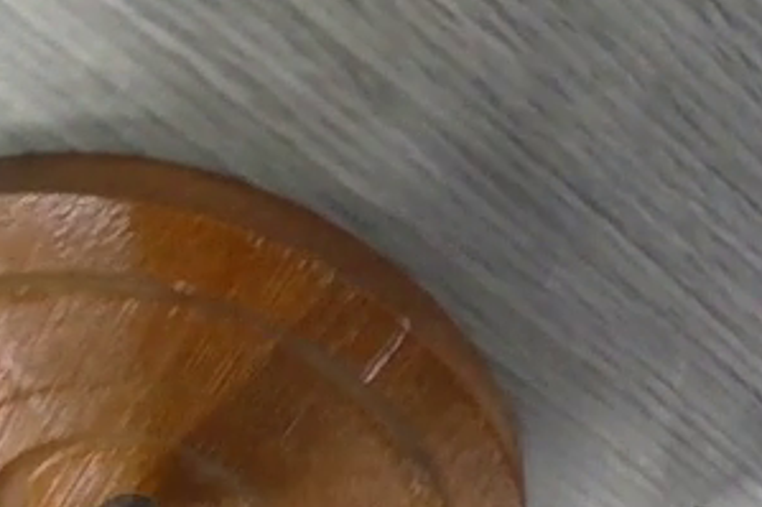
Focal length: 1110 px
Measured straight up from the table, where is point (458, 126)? It's 0.0 cm up.
